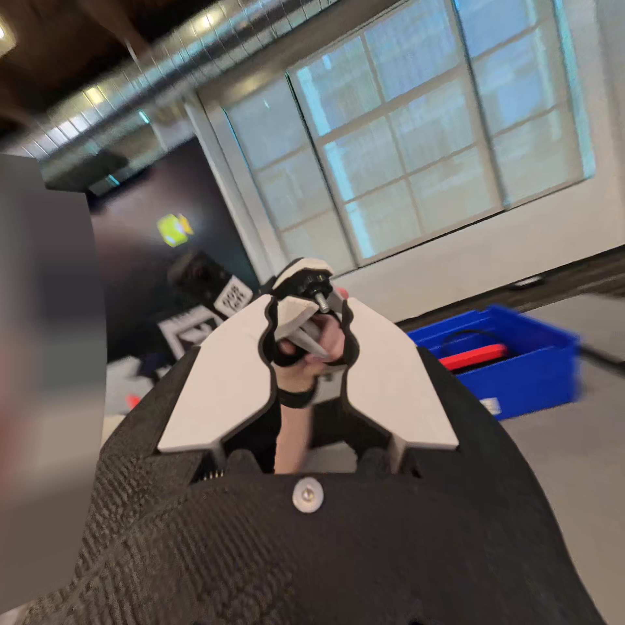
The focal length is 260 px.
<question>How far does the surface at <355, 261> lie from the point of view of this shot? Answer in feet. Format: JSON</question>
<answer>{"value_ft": 9.5}</answer>
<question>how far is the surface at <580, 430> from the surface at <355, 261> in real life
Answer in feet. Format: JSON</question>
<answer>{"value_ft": 8.7}</answer>
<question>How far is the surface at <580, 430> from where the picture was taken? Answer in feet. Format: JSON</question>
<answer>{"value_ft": 1.1}</answer>
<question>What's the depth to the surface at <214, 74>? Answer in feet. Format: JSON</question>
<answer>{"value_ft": 6.7}</answer>
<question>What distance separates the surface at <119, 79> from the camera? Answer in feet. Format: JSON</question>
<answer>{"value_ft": 6.5}</answer>
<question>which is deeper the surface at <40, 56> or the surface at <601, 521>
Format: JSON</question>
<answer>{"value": "surface at <40, 56>"}</answer>
